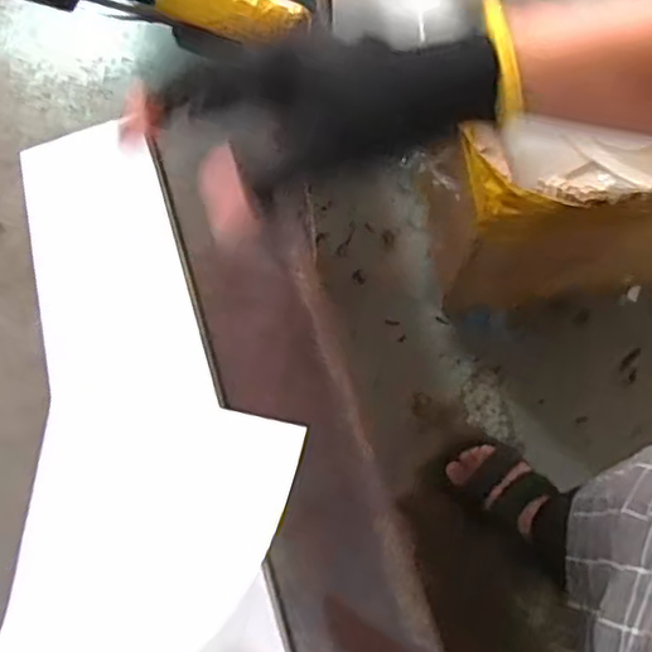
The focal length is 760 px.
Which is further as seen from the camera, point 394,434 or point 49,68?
point 394,434

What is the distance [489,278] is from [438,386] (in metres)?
0.20

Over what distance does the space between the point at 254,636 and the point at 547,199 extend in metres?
0.47

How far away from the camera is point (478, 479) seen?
118.3cm

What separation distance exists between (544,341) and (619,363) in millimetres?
123

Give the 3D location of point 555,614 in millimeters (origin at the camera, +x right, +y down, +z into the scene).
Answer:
(333, 414, 1146)

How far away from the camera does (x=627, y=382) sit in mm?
1226

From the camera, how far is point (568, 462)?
119.4 cm

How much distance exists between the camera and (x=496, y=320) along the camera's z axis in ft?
4.11

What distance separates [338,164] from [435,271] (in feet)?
3.13

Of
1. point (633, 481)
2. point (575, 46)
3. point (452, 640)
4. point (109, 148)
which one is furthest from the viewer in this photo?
point (452, 640)

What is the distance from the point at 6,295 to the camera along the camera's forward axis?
1.623 ft

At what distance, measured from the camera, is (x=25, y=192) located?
0.50 meters

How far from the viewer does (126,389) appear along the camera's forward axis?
48.8cm

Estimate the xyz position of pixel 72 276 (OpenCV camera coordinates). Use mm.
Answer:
(-165, -33, 495)

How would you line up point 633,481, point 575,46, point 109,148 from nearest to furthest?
1. point 575,46
2. point 109,148
3. point 633,481

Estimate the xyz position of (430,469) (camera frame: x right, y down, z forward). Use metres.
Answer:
(0.162, 0.220, 1.204)

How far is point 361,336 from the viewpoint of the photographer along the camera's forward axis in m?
1.25

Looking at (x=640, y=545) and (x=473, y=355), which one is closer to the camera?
(x=640, y=545)

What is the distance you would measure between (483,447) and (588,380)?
8.58 inches

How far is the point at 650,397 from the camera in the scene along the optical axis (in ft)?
4.00

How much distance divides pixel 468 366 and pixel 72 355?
2.792 ft
